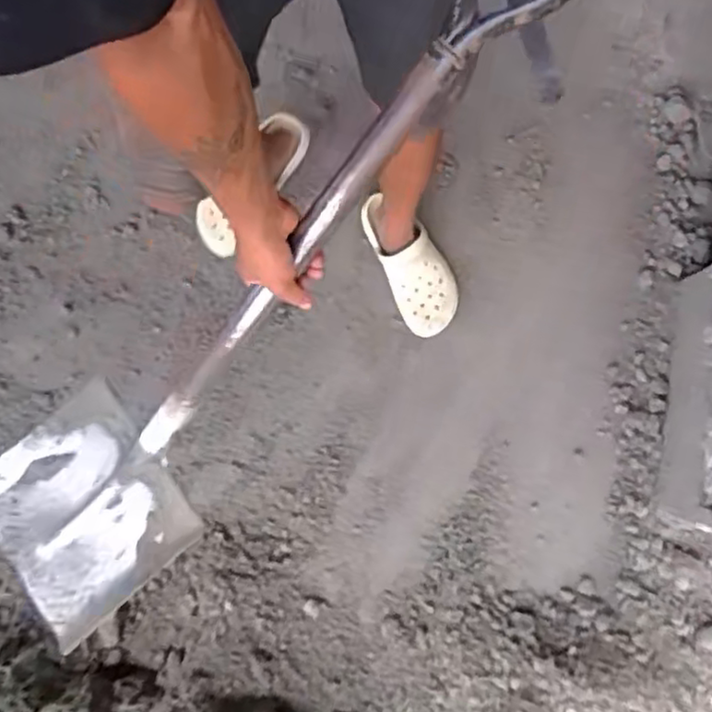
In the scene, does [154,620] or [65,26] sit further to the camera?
[154,620]

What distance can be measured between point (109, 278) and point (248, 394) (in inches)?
13.10

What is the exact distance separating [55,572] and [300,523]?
1.390ft

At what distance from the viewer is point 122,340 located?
4.023 feet

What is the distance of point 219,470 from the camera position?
1196 millimetres

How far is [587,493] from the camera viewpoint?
1132mm

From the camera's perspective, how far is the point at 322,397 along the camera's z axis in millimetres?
1182

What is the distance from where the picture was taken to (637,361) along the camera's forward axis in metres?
1.129

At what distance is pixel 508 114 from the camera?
1.177 meters

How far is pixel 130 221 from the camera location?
1.235m

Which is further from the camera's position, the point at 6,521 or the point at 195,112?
the point at 6,521

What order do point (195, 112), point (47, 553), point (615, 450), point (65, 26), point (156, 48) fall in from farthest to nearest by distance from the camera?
point (615, 450)
point (47, 553)
point (195, 112)
point (156, 48)
point (65, 26)

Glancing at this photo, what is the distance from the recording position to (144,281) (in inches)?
48.48

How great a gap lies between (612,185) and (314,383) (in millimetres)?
657

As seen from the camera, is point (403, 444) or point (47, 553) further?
point (403, 444)

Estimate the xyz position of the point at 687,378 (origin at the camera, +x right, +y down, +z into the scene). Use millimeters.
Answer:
(555, 32, 1060)

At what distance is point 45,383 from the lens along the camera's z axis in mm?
1234

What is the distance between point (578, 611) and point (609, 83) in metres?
0.949

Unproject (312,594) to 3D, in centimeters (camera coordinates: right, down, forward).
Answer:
(-6.5, 39.0, 117.6)

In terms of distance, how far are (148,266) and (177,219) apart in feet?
0.324

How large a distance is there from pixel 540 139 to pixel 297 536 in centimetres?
83.4

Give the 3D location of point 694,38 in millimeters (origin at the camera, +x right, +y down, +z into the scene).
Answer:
(661, -622, 1166)

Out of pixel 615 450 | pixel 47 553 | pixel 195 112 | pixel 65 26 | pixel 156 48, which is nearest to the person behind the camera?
pixel 65 26
